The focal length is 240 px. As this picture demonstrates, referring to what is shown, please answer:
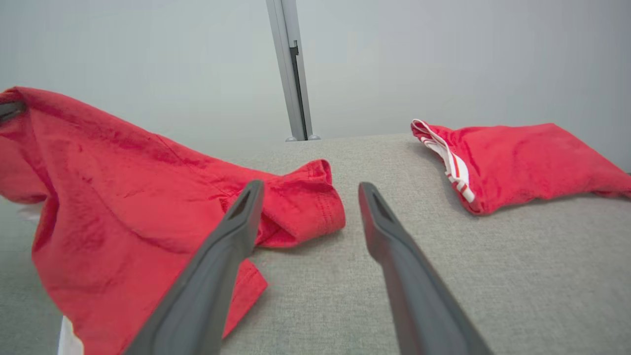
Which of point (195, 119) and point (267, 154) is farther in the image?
point (195, 119)

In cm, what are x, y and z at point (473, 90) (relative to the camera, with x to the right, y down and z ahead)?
(40.9, -21.2, 61.5)

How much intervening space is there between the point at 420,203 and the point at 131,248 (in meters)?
0.276

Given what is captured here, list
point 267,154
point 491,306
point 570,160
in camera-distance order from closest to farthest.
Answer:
1. point 491,306
2. point 570,160
3. point 267,154

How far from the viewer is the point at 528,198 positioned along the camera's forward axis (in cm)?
22.9

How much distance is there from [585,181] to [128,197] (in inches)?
17.38

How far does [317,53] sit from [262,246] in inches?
21.18

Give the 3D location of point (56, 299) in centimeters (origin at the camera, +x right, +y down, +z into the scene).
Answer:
(-20.2, 9.9, 17.7)

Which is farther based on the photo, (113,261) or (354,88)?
(354,88)

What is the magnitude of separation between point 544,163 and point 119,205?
42.4 cm

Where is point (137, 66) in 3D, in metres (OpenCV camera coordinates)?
(-0.495, -0.300, 0.665)

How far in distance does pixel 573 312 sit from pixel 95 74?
1054 millimetres

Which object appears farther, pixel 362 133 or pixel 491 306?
pixel 362 133

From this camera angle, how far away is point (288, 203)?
216 millimetres

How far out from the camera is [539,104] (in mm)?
609

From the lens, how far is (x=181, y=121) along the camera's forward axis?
0.746m

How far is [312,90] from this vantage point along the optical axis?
0.662m

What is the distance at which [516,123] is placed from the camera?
2.114 feet

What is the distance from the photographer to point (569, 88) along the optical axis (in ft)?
1.897

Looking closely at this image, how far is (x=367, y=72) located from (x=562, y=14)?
0.442 meters

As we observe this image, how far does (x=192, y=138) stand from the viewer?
77.3cm

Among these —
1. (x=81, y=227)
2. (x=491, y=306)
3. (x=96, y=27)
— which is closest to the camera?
(x=491, y=306)

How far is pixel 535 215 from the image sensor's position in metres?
0.224
